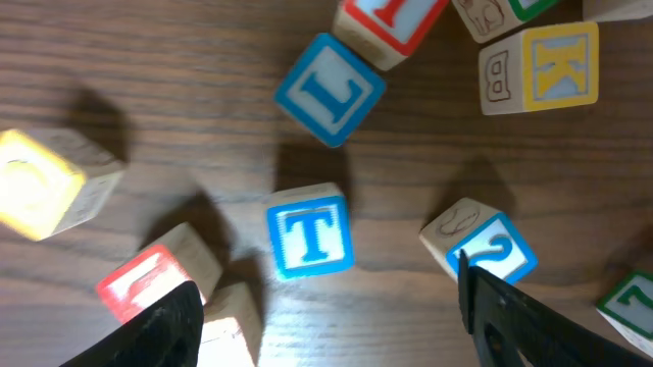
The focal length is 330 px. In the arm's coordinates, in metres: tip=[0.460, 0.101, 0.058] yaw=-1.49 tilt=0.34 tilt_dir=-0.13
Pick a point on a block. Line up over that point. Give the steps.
Block: pixel (332, 88)
Spot straight below the gripper: (316, 263)
Offset right in the image ≈ 0.004 m
Offset up in the image ≈ 0.066 m
Image right, in the arm's axes = (cos(yaw), sin(yaw)) = (cos(-1.49), sin(-1.49)) = (0.081, -0.997)
Image up, in the arm's axes = (-sin(yaw), cos(yaw)) = (0.997, 0.081)
Move = offset right * image right + offset up * image up = 0.004 * (0.081, -0.997) + 0.066 * (0.997, 0.081) = (0.066, 0.001) m
Goal = tip + move = (0.460, 0.101) + (0.066, 0.001) = (0.526, 0.102) m
Length of the move = sqrt(0.066^2 + 0.001^2) = 0.066 m
Lined up to begin with (within 0.02 m)? 0.066 >= 0.02, so no
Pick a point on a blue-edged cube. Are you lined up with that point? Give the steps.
Blue-edged cube: pixel (307, 209)
Spot straight below the gripper: (316, 263)
Offset right in the image ≈ -0.004 m
Offset up in the image ≈ 0.021 m
Image right, in the arm's axes = (cos(yaw), sin(yaw)) = (cos(-1.49), sin(-1.49)) = (0.081, -0.997)
Image up, in the arm's axes = (-sin(yaw), cos(yaw)) = (0.997, 0.081)
Move = offset right * image right + offset up * image up = -0.004 * (0.081, -0.997) + 0.021 * (0.997, 0.081) = (0.021, 0.006) m
Goal = tip + move = (0.460, 0.101) + (0.021, 0.006) = (0.481, 0.107) m
Length of the move = sqrt(0.021^2 + 0.006^2) = 0.022 m
Lined up (within 0.02 m)? 0.022 >= 0.02, so no
